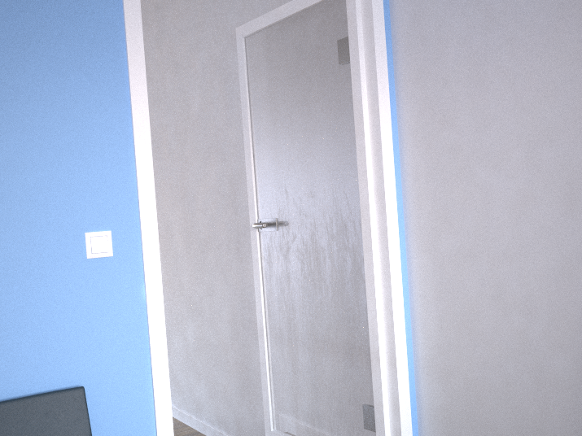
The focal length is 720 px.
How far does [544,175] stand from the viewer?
87.9 inches

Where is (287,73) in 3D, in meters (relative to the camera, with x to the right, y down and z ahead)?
(-0.01, -0.65, 3.27)

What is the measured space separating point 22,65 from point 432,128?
4.64ft

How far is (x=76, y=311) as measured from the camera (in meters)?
2.20

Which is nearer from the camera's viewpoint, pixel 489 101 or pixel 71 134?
pixel 71 134

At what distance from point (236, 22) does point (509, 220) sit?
86.6 inches

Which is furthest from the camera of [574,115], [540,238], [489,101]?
[489,101]

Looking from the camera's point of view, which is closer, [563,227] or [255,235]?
[563,227]

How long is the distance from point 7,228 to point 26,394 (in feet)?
1.59

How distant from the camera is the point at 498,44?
7.75 feet

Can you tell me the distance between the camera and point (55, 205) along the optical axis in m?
2.18

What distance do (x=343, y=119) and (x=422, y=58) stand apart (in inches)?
17.0

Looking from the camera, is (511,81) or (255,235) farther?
(255,235)

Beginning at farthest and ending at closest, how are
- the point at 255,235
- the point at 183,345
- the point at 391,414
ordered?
the point at 183,345 → the point at 255,235 → the point at 391,414

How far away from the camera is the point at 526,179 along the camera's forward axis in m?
2.30

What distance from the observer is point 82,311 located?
2.21m

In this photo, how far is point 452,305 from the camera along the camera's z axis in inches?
104

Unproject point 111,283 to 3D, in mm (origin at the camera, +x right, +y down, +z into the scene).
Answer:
(-555, 204, 2260)

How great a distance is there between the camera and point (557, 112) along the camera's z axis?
217 cm

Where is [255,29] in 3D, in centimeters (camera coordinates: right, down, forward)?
(-16, -89, 344)

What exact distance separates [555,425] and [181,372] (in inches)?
130

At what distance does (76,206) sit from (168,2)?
2965 mm

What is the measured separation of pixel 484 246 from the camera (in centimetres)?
247
